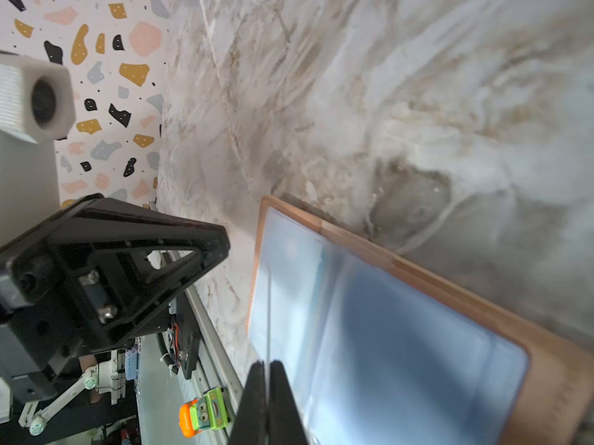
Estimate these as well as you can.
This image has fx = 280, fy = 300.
Report the depth value at point column 367, row 77. Use cm.
13.2 centimetres
how far away is point column 364, row 375 from the camera in this shot
Use cm.
12.3 centimetres
How far away does point column 140, row 75 sit from the point where this was shot? Use cm.
52.9 centimetres
